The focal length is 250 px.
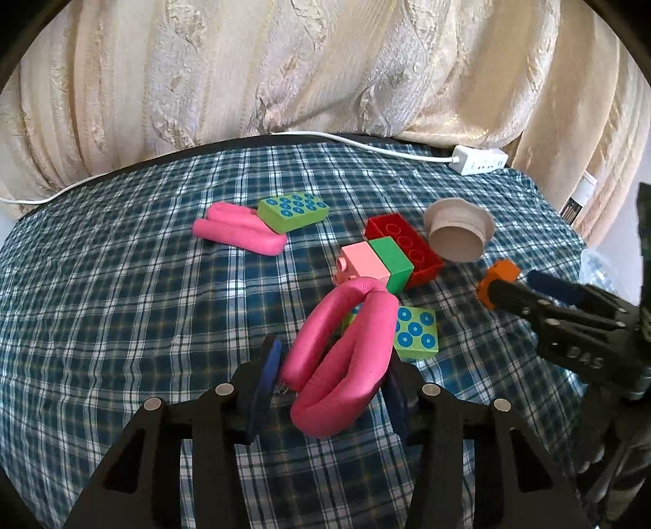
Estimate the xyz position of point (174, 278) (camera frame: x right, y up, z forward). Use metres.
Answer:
(-0.118, -0.003, 0.169)

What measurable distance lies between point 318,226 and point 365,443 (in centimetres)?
17.4

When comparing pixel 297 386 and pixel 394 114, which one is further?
pixel 394 114

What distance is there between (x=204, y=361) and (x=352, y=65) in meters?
0.369

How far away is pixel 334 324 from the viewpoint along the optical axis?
0.117 m

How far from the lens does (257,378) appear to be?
8.1 cm

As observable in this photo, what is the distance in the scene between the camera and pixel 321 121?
0.353 meters

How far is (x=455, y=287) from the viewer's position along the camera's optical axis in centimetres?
18.8

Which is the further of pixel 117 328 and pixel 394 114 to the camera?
pixel 394 114

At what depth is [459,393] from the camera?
131 millimetres

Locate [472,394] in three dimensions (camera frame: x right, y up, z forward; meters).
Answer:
(0.096, -0.078, 0.130)

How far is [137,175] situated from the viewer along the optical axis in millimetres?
277

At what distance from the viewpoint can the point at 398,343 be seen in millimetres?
137

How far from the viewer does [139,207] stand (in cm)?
22.5

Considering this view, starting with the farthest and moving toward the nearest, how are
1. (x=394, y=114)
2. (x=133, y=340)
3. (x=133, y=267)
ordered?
1. (x=394, y=114)
2. (x=133, y=267)
3. (x=133, y=340)

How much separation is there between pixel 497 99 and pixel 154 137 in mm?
569

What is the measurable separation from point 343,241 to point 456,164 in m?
0.279
